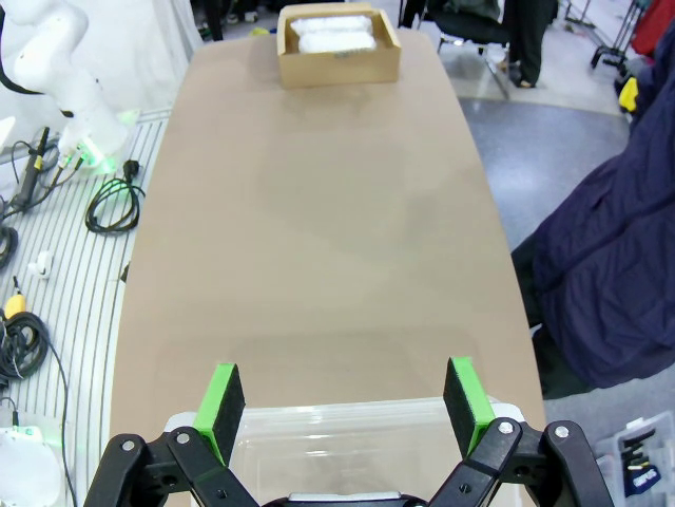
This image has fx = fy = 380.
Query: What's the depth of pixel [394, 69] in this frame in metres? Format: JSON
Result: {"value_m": 0.713}
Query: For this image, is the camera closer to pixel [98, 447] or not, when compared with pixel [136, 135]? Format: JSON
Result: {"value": true}
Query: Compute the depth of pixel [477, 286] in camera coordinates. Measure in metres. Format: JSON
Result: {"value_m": 0.530}
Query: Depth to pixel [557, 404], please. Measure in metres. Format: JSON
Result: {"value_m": 1.283}
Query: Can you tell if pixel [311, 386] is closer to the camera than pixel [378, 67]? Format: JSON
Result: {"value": true}
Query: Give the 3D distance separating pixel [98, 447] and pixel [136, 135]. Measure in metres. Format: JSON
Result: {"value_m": 0.761}
